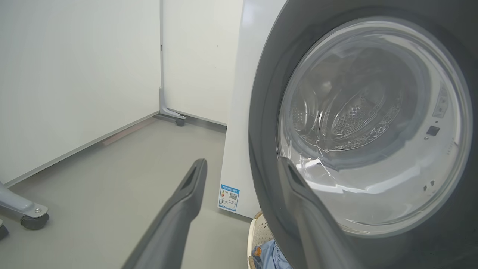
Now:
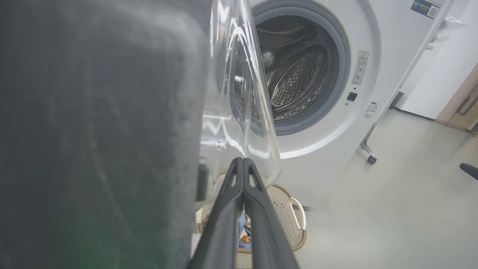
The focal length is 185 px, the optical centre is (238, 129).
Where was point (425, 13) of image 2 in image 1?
out of view
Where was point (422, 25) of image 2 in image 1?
out of view
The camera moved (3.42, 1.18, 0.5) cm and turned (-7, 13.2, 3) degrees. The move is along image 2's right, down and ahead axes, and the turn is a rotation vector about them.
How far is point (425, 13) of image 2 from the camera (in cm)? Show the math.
Same point in image 1: out of view, so can't triangulate
Depth by eye ≈ 32.3 cm
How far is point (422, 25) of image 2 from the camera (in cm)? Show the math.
Same point in image 1: out of view, so can't triangulate
Depth by eye ≈ 33.3 cm
